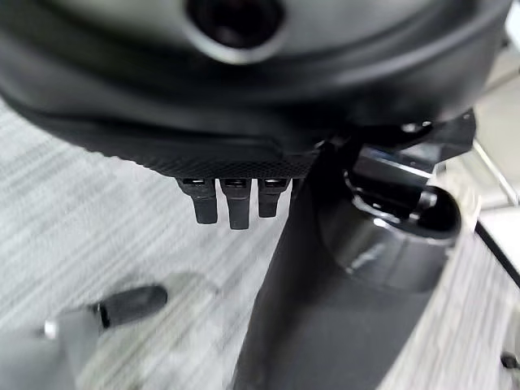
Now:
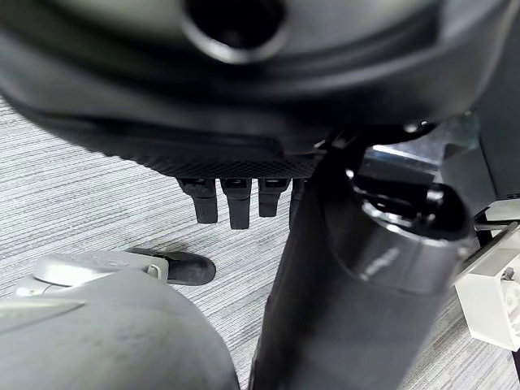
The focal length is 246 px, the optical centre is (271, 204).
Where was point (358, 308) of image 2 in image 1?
moved
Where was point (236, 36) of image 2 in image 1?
on the gripper
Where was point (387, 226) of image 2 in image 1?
moved
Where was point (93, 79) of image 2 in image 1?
on the gripper
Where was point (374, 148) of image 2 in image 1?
moved
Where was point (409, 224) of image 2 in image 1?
on the gripper
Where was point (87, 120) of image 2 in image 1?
on the gripper
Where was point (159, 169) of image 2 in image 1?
on the gripper
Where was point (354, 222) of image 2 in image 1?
on the gripper
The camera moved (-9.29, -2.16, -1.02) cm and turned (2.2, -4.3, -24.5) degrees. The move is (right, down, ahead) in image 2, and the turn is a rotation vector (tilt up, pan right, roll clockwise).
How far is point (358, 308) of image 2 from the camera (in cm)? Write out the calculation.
Same point in image 1: it moved, so can't triangulate
Depth by eye ≈ 6.4 cm
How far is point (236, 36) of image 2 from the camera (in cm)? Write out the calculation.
Same point in image 1: it moves with the camera, so can't triangulate
Depth by eye ≈ 4.5 cm
